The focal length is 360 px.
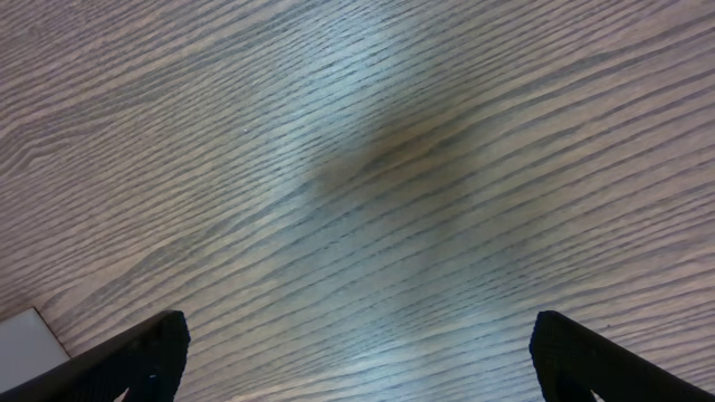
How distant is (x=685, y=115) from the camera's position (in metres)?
0.189

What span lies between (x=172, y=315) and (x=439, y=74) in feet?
0.549

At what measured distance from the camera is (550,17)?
18.2cm

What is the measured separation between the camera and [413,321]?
23.1 cm

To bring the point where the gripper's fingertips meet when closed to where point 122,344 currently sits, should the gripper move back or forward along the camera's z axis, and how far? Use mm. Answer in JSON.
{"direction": "back", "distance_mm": 22}

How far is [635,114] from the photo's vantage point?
7.49 inches

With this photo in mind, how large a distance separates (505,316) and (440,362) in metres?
0.052

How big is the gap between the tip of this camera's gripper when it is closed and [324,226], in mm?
127

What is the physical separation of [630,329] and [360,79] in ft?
0.732

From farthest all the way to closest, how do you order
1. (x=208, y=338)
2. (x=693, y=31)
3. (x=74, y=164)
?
1. (x=208, y=338)
2. (x=74, y=164)
3. (x=693, y=31)

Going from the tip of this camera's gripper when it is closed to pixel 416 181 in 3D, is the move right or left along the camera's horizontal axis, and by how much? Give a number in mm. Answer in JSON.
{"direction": "right", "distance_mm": 36}

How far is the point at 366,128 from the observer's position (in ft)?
0.665

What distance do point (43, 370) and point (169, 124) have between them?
18.9 centimetres

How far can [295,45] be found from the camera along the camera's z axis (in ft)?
0.638

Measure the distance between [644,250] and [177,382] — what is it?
0.244 meters

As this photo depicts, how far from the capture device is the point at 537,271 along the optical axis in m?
0.216

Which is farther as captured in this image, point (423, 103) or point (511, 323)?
point (511, 323)

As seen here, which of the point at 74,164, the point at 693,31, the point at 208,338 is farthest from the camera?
the point at 208,338

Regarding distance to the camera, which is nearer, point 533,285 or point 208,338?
point 533,285

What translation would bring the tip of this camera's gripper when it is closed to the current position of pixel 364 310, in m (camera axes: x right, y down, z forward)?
(0.007, 0.036, 0.137)

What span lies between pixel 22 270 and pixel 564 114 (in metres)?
0.354

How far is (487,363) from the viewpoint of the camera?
235 mm

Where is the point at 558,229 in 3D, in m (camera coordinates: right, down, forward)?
(0.118, 0.017, 0.209)

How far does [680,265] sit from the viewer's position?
20.9cm

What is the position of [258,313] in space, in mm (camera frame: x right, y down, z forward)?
(-63, 75, 238)

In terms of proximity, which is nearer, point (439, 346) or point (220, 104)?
point (220, 104)

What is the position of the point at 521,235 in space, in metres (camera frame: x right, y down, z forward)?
(0.098, 0.021, 0.211)
